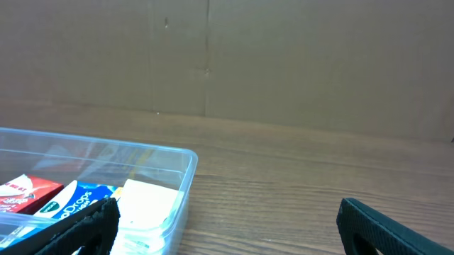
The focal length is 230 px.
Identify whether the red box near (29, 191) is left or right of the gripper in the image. left
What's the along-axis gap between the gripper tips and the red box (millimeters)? 161
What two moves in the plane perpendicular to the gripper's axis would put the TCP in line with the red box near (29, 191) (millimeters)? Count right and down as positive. -255, 129
